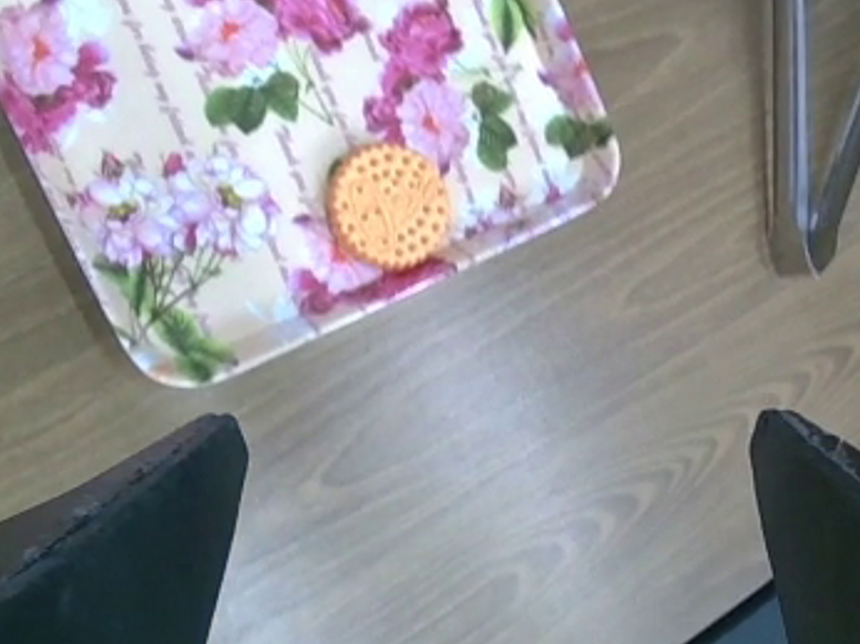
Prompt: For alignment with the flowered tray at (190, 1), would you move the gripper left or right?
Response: left

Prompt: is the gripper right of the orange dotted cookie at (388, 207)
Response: Yes

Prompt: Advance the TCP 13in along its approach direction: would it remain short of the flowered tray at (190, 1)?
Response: No

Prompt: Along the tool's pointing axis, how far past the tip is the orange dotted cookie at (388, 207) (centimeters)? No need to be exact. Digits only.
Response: 19

